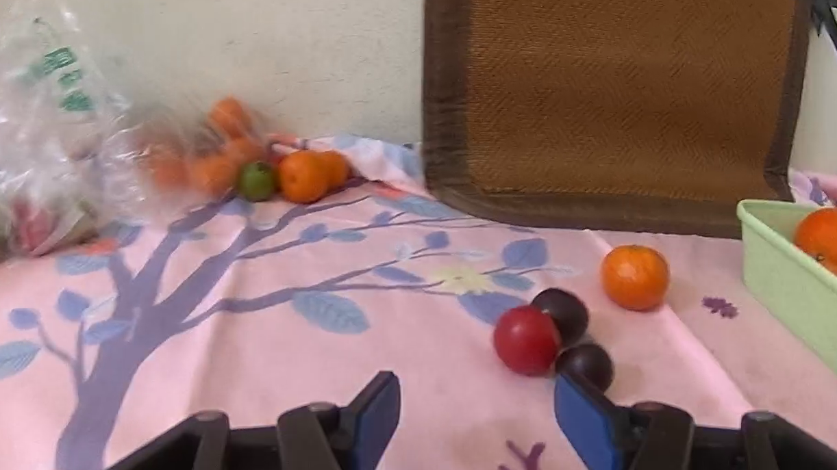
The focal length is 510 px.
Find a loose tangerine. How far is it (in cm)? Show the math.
Position in the image: (635, 278)
Opposite edges: (634, 244), (634, 311)
Apparent span = 311 − 244 = 67 px
Actual span ≈ 3.7 cm
Depth = focal length × actual span ÷ apparent span = 510 × 3.7 ÷ 67 = 28.2 cm
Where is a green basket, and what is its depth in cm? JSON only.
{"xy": [808, 299], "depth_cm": 26.6}
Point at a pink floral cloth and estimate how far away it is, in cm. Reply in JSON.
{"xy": [198, 328], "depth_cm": 20.7}
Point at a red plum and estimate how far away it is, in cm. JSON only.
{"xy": [526, 341], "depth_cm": 21.0}
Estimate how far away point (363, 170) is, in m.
0.392
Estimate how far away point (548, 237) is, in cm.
35.3
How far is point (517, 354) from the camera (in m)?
0.211
